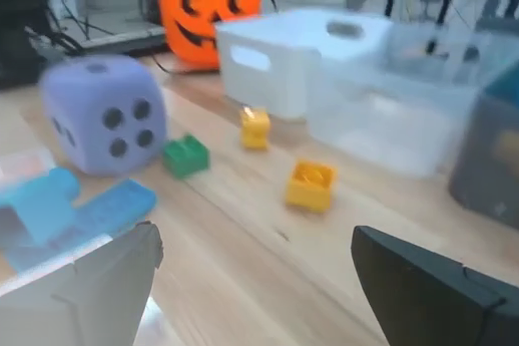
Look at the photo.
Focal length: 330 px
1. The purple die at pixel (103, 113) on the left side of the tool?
yes
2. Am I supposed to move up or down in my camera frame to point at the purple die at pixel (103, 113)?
up
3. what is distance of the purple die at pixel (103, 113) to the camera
about 24.8 centimetres
